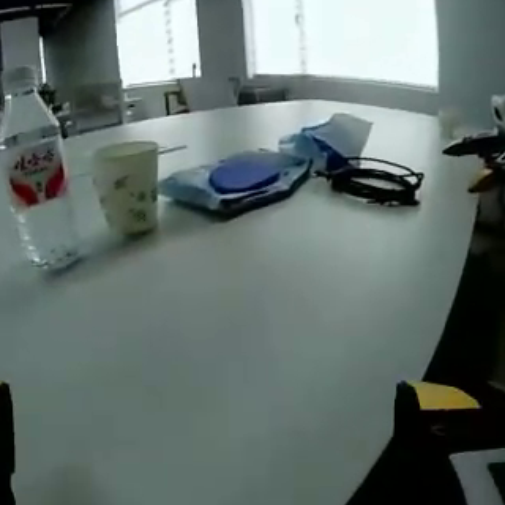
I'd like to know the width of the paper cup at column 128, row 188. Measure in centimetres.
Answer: 6.0 cm
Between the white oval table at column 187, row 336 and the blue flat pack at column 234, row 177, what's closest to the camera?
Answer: The white oval table
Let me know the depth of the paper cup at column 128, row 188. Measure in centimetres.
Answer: 30.2 cm
